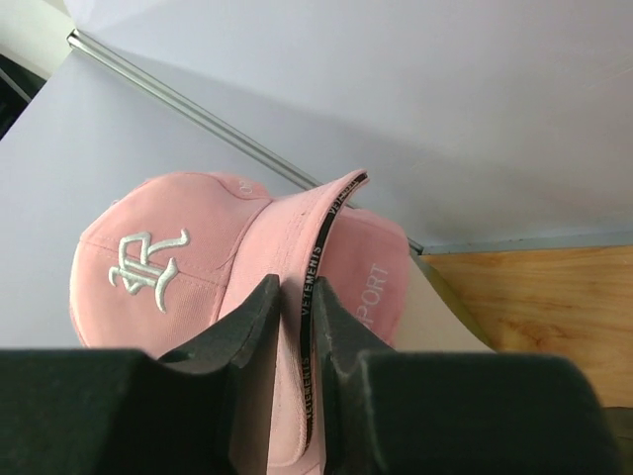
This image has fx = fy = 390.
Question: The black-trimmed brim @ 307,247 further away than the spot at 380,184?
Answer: No.

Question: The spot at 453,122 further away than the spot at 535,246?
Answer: No.

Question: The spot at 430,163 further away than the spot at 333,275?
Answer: Yes.

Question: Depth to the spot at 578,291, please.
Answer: 53.2 cm.

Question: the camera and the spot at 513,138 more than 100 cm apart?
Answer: No.

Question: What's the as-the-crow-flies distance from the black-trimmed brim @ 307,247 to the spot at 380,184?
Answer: 68.4 cm.

